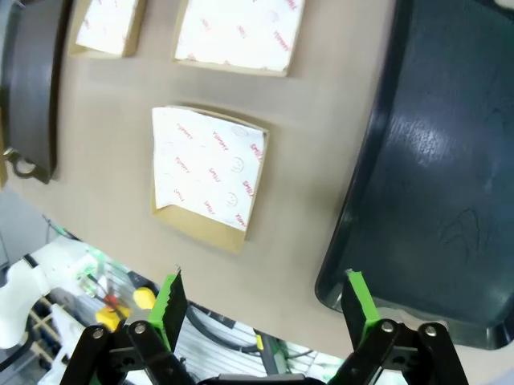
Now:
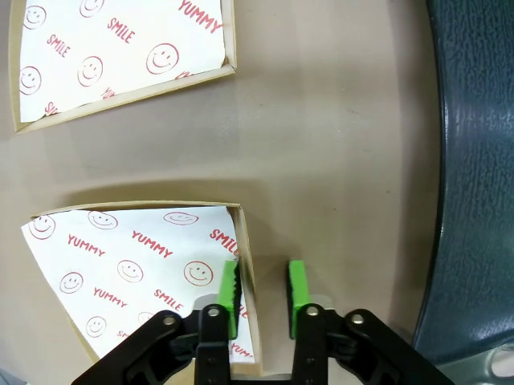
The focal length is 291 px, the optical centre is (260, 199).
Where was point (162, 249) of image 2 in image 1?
[224, 145]
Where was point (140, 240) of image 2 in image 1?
[215, 137]
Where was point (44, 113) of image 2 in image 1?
[187, 57]
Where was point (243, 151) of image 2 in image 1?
[280, 111]
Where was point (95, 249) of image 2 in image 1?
[188, 135]
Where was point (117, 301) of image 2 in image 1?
[185, 169]
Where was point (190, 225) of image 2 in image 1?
[242, 137]
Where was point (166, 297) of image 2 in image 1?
[214, 174]
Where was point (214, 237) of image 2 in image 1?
[251, 147]
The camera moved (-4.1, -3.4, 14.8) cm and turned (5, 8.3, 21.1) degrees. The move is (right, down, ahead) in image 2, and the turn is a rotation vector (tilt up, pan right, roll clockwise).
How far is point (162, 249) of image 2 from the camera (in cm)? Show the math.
In image 1: (224, 145)
Lens distortion: too large to triangulate
Estimated depth ≈ 15.5 cm
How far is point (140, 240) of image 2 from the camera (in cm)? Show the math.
In image 1: (215, 137)
Lens distortion: too large to triangulate
Estimated depth ≈ 15.2 cm
